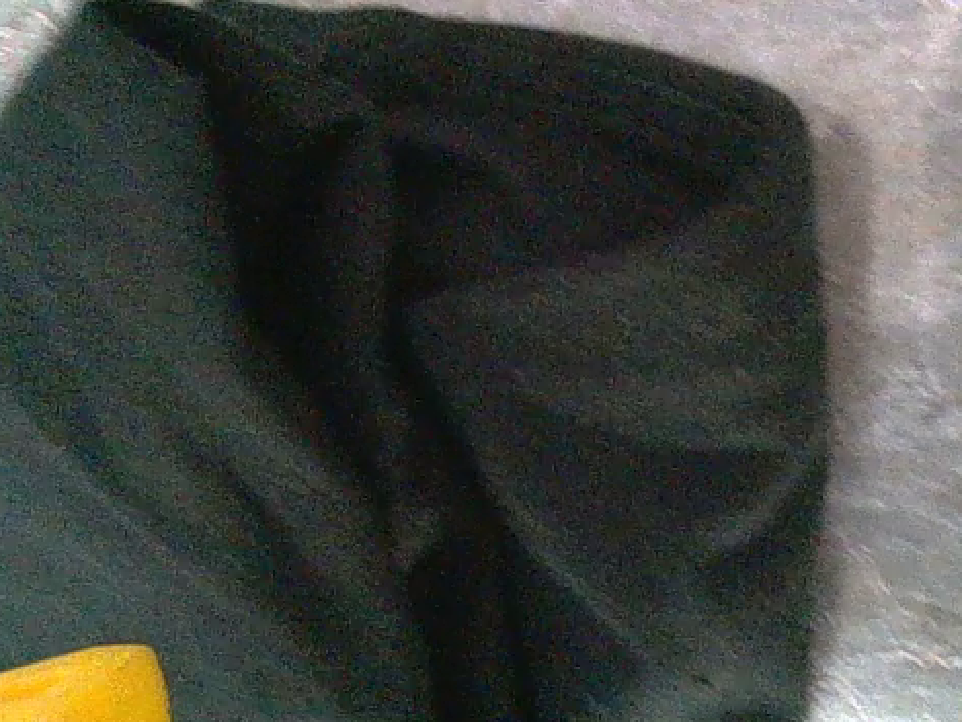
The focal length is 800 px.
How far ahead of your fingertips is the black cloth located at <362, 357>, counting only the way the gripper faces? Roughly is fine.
2 cm
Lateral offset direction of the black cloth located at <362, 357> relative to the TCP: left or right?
Left
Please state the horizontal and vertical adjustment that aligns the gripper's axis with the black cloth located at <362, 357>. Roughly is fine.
2 cm left / 3 cm up
